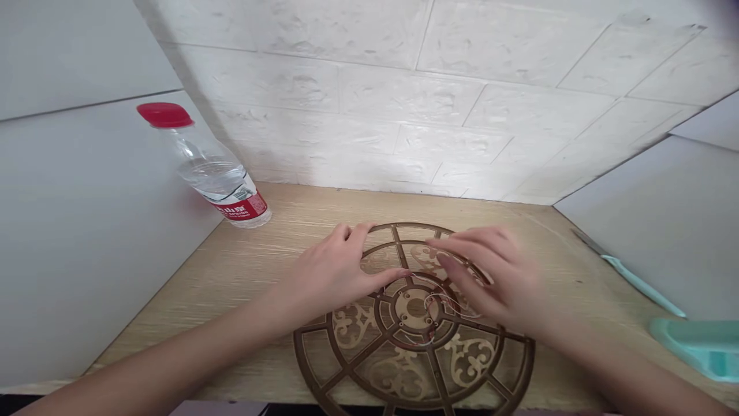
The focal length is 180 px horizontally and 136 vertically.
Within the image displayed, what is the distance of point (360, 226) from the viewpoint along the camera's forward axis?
0.716 ft

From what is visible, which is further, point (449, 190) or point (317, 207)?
point (449, 190)

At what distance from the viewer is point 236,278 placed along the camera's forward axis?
0.253 metres

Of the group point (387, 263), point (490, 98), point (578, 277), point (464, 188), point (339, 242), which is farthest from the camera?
point (464, 188)

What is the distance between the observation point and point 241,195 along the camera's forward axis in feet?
0.807

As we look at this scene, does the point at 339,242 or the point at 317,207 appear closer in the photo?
the point at 339,242

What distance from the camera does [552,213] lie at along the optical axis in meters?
0.440

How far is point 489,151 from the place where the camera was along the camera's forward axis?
0.343m

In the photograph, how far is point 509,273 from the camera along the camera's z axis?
139mm

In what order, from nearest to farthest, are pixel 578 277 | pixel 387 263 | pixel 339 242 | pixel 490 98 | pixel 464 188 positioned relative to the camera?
pixel 339 242 → pixel 387 263 → pixel 490 98 → pixel 578 277 → pixel 464 188

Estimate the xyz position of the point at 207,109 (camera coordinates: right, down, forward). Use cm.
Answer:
(-26.2, -20.7, 28.6)

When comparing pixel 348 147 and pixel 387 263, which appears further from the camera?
pixel 348 147

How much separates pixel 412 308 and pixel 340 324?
9.7cm

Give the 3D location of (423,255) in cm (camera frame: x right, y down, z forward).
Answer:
(6.4, 8.1, 23.5)

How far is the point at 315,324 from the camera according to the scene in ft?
0.629

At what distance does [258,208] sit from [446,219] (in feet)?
1.147

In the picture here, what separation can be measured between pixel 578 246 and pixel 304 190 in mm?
580

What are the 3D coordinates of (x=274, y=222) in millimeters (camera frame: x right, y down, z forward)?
(-182, 34, 334)

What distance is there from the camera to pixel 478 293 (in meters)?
0.152

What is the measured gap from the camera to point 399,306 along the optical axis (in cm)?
20.5

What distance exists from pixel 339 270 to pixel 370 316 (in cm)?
8.3

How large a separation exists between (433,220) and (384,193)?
0.464 ft

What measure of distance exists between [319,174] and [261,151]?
12.1 cm
